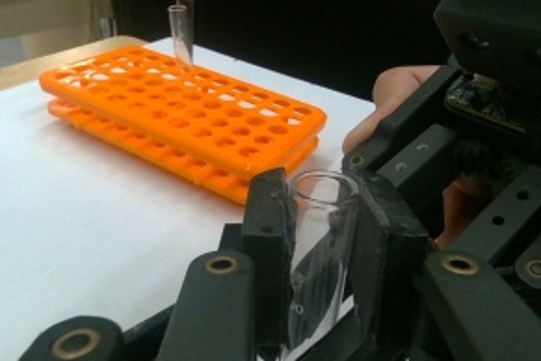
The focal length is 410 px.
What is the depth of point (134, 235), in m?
0.289
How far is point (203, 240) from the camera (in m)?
0.293
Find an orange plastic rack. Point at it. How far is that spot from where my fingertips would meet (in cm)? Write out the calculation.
Where the fingertips would meet: pixel (309, 223), depth ≈ 11.4 cm
Orange plastic rack: pixel (218, 129), depth ≈ 32.2 cm
Ahead = object depth - fingertip depth = 32.2 - 11.4 = 20.8 cm
Right of the fingertips ≈ -5.5 cm
Down from the fingertips ≈ -6.1 cm
Straight-line distance = sqrt(ahead^2 + right^2 + down^2) = sqrt(20.8^2 + (-5.5)^2 + (-6.1)^2) = 22.4 cm
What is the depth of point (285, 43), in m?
1.192
